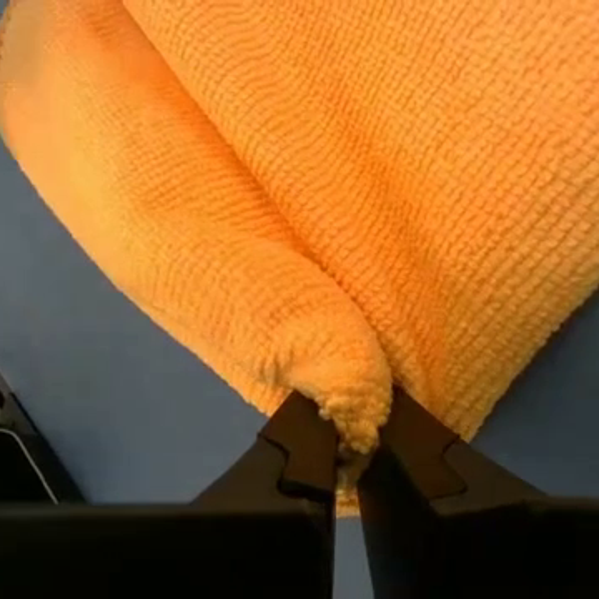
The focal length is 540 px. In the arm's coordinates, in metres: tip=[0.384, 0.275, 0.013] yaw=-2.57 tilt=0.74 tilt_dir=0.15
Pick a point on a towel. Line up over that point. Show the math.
Towel: at (358, 180)
Where the gripper would land: (341, 392)
Error right in the picture ≈ 0.002 m
Error up in the picture ≈ 0.042 m
Picture right, in the arm's axes = (cos(yaw), sin(yaw)) = (cos(-2.57), sin(-2.57)) = (-0.841, -0.541)
Picture up, in the arm's axes = (-sin(yaw), cos(yaw)) = (0.541, -0.841)
Move = error right × picture right + error up × picture up = 0.002 × (-0.841, -0.541) + 0.042 × (0.541, -0.841) = (0.021, -0.036) m
New position = tip + move = (0.384, 0.275) + (0.021, -0.036) = (0.405, 0.239) m
Distance to move = √(0.021² + (-0.036)²) = 0.042 m
Already lined up (within 0.02 m)? 0.042 ≥ 0.02, so no
